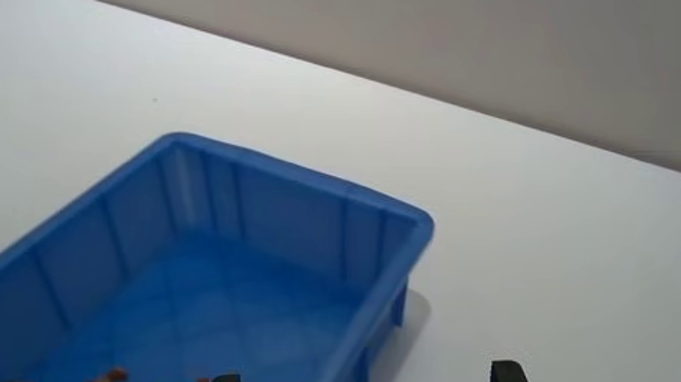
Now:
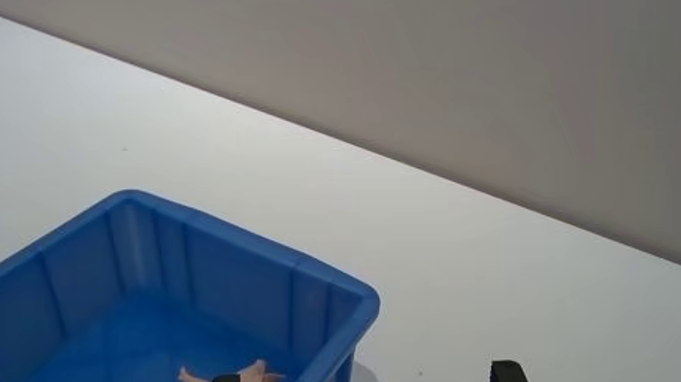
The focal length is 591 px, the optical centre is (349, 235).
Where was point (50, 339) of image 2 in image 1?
[113, 280]
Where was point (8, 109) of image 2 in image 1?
[35, 67]
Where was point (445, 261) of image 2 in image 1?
[484, 191]
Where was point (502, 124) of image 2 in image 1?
[533, 52]
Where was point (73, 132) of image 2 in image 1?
[103, 85]
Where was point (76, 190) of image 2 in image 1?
[114, 141]
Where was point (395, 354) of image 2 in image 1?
[443, 280]
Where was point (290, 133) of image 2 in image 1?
[317, 75]
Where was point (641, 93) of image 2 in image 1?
[677, 10]
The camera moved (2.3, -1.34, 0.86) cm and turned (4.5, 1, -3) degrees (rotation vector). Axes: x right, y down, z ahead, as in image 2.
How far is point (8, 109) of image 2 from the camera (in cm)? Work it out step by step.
In image 1: (35, 67)
Lens distortion: small
Corrected for the turn = (35, 67) rotated by (-4.5, -1, 3) degrees = (36, 99)
Shift in x = 36 − 8 = 28 px
Pixels from centre = 36 − 349 = -313 px
Depth = (focal length × move right − pixels from centre × move ahead) ÷ shift = (591 × 2.3 − (-313) × 0.86) ÷ 28 = (1359.3 − (-269.18)) ÷ 28 = 1628.48 ÷ 28 = 58.2 cm
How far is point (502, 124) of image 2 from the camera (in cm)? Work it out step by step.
In image 1: (533, 52)
Lens distortion: small
Corrected for the turn = (533, 52) rotated by (-4.5, -1, 3) degrees = (526, 112)
Shift in x = 526 − 502 = 24 px
Pixels from centre = 526 − 349 = 177 px
Depth = (focal length × move right − pixels from centre × move ahead) ÷ shift = (591 × 2.3 − 177 × 0.86) ÷ 24 = (1359.3 − 152.22) ÷ 24 = 1207.08 ÷ 24 = 50.3 cm
